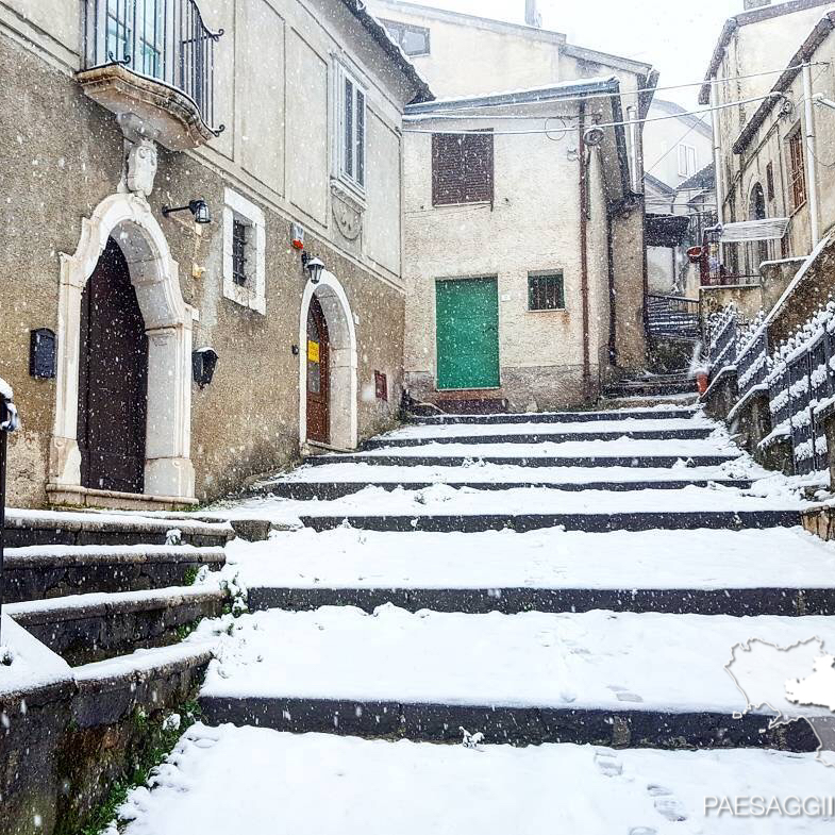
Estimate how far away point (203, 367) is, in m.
8.469
